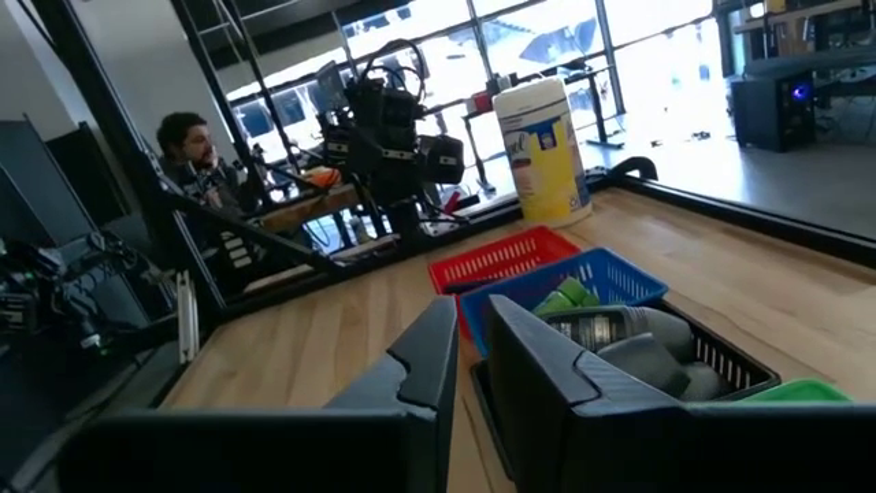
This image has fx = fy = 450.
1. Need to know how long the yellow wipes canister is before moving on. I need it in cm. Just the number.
21.4
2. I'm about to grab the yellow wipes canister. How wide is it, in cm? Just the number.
10.1
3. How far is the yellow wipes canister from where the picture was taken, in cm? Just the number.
63.4
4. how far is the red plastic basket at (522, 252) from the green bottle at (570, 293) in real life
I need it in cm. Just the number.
16.6
